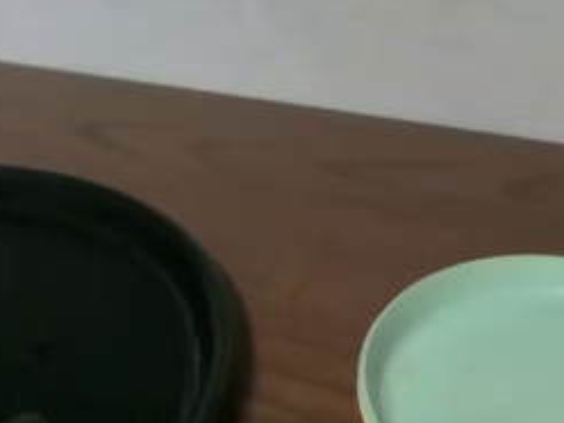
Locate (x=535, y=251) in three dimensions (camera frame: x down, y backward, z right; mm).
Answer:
(25, -437, 156)

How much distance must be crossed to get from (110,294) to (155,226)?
5.2cm

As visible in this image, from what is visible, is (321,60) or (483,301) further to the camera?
(321,60)

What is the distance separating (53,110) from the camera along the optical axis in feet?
1.995

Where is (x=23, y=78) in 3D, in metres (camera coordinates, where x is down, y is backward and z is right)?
(-0.112, -0.668, -0.212)

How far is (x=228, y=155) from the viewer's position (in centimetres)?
54.5

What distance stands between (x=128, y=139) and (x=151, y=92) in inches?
3.64

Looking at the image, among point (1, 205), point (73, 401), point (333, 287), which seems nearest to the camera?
point (73, 401)

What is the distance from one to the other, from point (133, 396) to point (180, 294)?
0.238 feet

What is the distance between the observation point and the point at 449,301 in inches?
14.74

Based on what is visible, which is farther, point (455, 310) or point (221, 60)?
point (221, 60)

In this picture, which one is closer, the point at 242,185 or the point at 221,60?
the point at 242,185

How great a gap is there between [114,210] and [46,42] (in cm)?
31.1

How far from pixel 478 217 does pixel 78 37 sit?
1.330 feet

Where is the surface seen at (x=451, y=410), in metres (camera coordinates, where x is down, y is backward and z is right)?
(0.089, -0.323, 0.076)

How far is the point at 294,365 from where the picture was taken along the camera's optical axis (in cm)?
35.8

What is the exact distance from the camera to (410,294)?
0.363 meters

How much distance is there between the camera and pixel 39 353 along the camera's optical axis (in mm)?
368

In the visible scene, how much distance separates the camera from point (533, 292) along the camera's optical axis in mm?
384

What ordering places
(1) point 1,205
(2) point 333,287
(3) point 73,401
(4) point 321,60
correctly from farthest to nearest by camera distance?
(4) point 321,60 → (1) point 1,205 → (2) point 333,287 → (3) point 73,401

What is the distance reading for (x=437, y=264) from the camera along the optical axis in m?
0.426

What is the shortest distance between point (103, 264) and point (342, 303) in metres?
0.134

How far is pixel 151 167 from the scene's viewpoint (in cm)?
53.0
